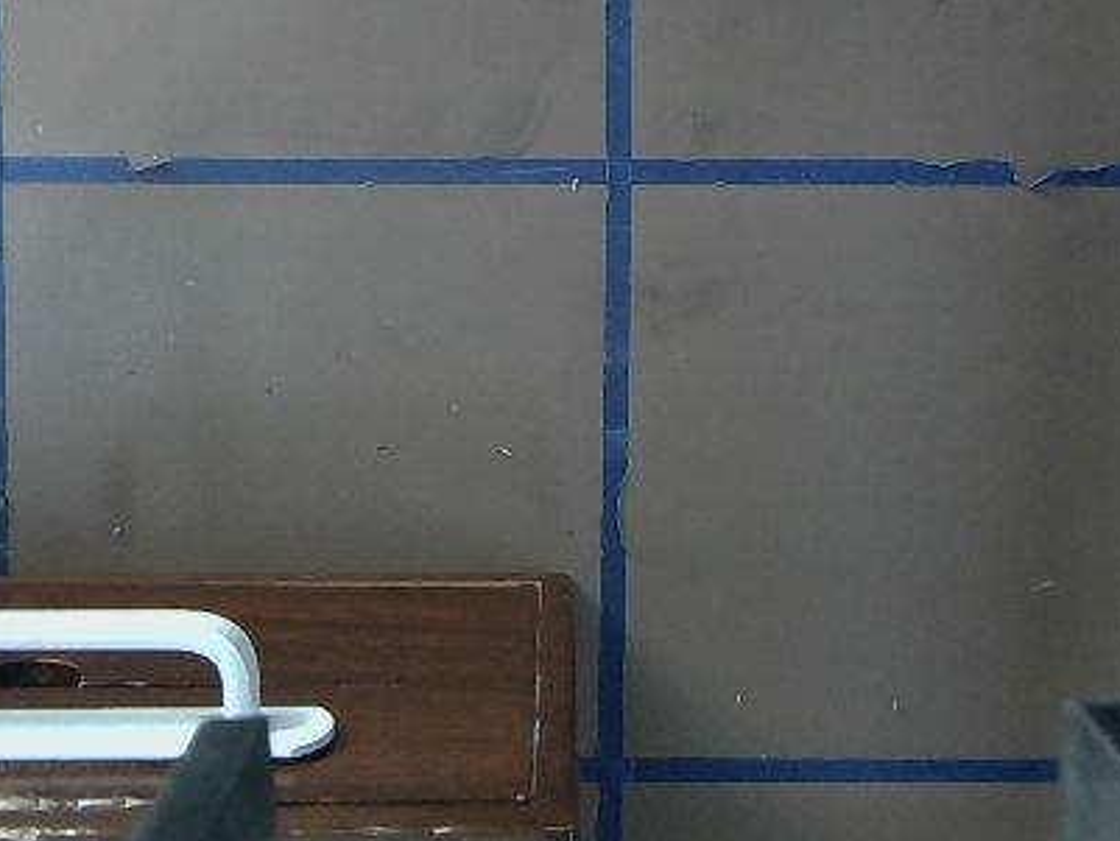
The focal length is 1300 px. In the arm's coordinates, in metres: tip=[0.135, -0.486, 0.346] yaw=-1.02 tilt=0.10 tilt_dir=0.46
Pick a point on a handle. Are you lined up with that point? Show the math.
Handle: pixel (6, 627)
Spot straight below the gripper: (593, 410)
Error right in the image ≈ -0.163 m
Error up in the image ≈ -0.036 m
Image right, in the arm's axes = (cos(yaw), sin(yaw)) = (cos(-1.02), sin(-1.02)) = (0.523, -0.852)
Image up, in the arm's axes = (-sin(yaw), cos(yaw)) = (0.852, 0.523)
Move = error right × image right + error up × image up = -0.163 × (0.523, -0.852) + (-0.036) × (0.852, 0.523) = (-0.116, 0.120) m
Target = tip + move = (0.135, -0.486) + (-0.116, 0.120) = (0.019, -0.366) m
Length of the move = √((-0.116)² + 0.120²) = 0.167 m
Lined up (within 0.02 m)? 0.167 ≥ 0.02, so no
